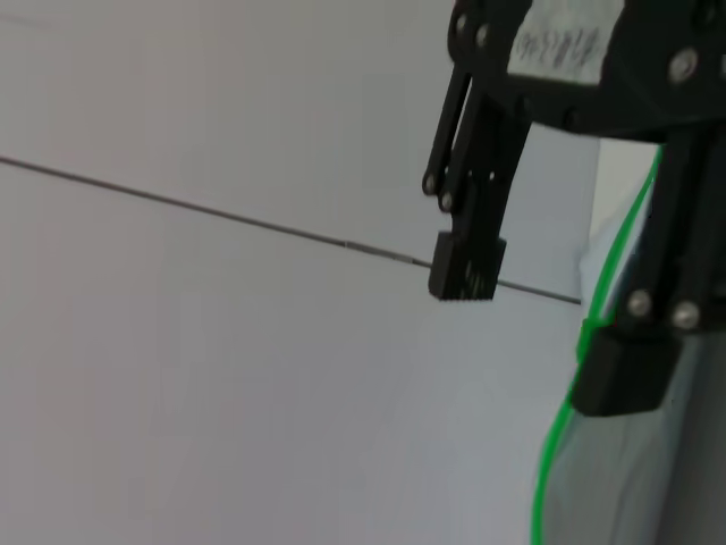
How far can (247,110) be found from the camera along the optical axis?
0.423 m

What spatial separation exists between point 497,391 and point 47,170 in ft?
1.023

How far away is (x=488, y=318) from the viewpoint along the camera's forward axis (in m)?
0.464

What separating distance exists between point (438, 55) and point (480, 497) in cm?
28.3

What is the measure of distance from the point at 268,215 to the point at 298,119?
0.203 ft

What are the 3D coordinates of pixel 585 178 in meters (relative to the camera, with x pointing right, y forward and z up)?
(0.158, 0.478, 0.067)

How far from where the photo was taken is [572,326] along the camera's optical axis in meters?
0.473

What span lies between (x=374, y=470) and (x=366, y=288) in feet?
0.375

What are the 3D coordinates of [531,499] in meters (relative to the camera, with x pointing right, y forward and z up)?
(0.114, 0.450, -0.144)

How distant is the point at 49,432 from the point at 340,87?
0.267m

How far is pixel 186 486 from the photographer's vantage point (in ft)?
1.361

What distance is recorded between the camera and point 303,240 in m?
0.436

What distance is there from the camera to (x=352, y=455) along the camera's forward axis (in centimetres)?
43.2

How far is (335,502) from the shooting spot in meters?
0.430

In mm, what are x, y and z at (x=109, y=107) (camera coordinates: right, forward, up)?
(-145, 412, 100)

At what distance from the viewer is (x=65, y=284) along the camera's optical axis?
1.346 feet

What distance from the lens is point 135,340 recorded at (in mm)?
416

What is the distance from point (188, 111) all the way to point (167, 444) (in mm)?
199
